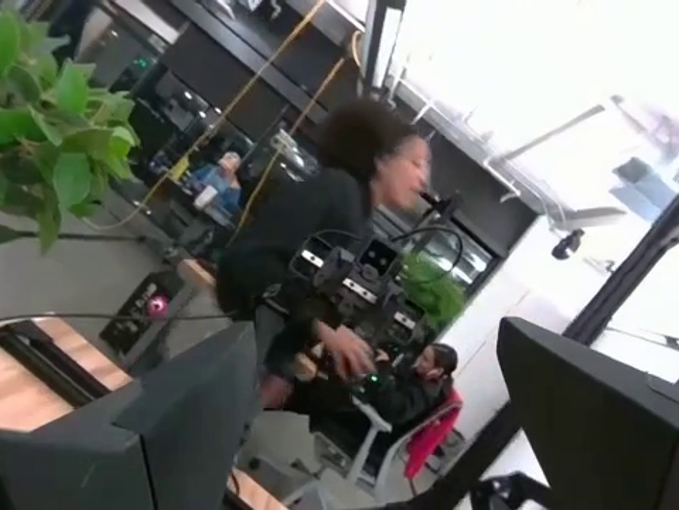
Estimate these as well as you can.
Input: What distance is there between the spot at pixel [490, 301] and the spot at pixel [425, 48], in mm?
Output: Somewhere around 2495mm.
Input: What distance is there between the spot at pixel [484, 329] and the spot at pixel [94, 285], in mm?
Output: Somewhere around 3521mm.
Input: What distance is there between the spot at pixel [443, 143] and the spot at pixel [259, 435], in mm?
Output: Somewhere around 3398mm.
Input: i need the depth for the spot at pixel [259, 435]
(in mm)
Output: Its depth is about 2878mm.
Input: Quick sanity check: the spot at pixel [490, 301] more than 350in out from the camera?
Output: no
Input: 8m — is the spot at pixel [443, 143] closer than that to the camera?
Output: yes
